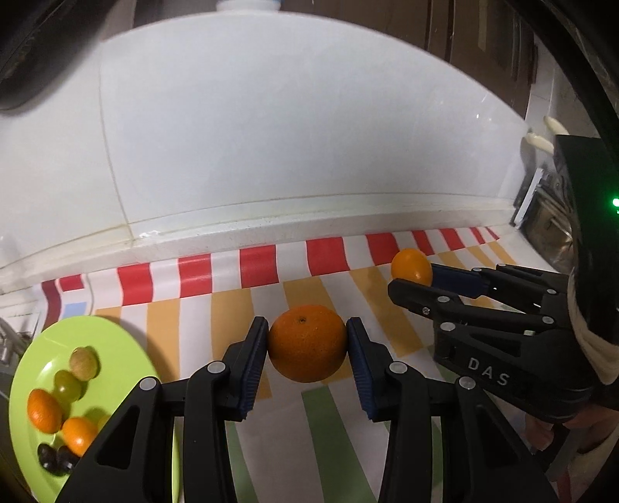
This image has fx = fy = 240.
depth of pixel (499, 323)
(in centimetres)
about 8.4 centimetres
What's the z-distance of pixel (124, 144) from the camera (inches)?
about 5.5 inches
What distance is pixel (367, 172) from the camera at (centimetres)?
about 24.4 centimetres
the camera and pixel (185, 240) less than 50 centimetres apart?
yes
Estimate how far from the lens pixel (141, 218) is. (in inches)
about 7.5 inches
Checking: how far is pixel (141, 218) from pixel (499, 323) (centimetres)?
about 28.7 centimetres
